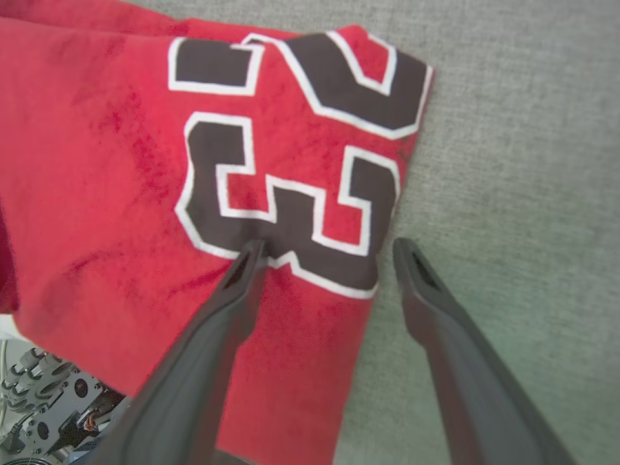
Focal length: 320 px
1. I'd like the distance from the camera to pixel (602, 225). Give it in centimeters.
9.0 cm.
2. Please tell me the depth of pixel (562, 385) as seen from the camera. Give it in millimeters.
97 mm.
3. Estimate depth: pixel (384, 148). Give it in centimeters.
9.6 cm.
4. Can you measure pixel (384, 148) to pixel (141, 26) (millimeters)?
114 mm.
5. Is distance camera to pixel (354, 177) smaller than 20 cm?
Yes.
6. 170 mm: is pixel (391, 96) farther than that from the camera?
No.
